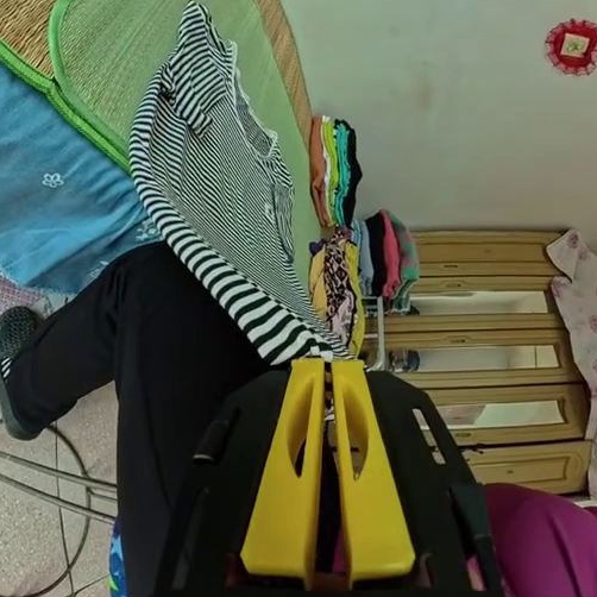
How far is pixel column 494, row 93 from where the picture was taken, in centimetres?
121.6 centimetres
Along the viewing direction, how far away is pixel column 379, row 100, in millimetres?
1390 millimetres
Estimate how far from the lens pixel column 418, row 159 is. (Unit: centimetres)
173.9 centimetres
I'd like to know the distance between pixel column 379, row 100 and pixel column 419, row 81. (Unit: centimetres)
20.0 centimetres
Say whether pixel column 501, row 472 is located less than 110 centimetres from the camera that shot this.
No
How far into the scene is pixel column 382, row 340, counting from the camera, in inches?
81.0 inches
